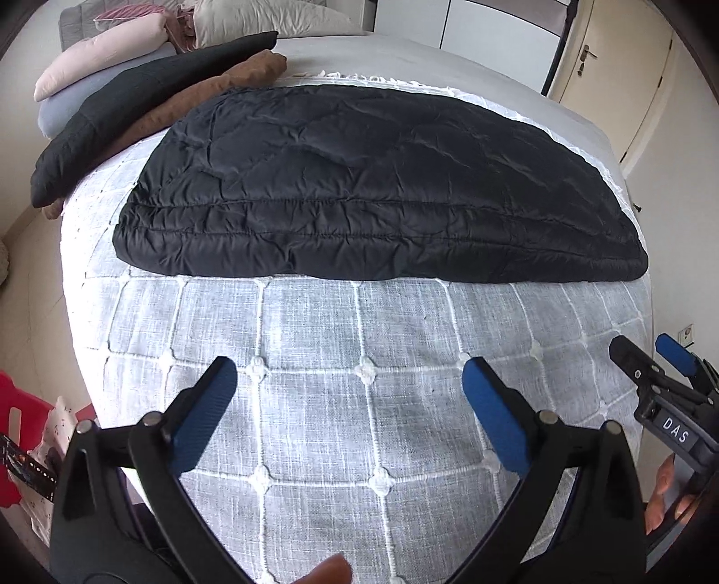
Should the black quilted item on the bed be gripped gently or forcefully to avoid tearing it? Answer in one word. Gently
the depth at point (292,115)? Report lengths in cm. Just the number. 20.7
What is the direct line distance between the white checked bedspread at pixel (360,404) and the large black quilted garment at pixel (373,180)? Report lengths in cm. Just the number. 14.0
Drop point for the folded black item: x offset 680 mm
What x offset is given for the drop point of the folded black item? 680 mm
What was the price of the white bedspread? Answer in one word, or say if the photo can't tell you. Unknown
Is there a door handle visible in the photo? Yes, on the door.
